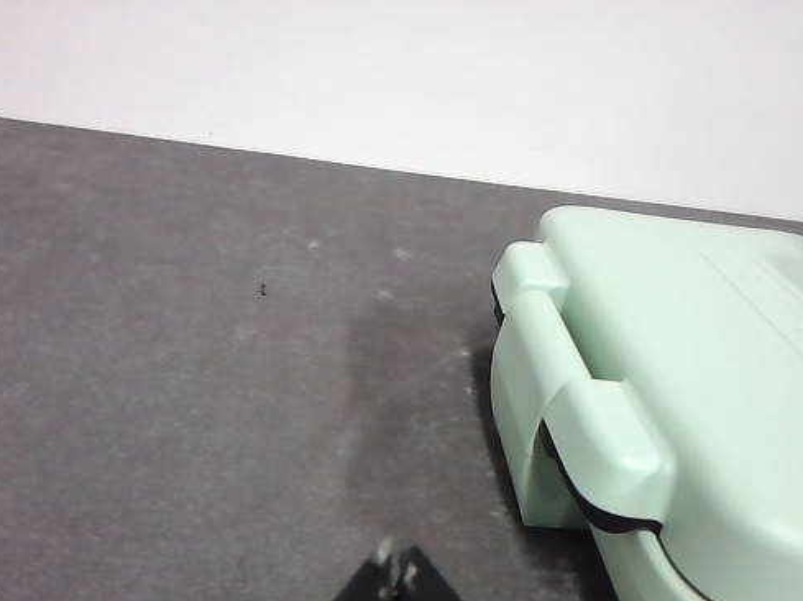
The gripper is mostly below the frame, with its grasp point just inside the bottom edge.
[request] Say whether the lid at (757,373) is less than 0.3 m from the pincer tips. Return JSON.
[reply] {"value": true}
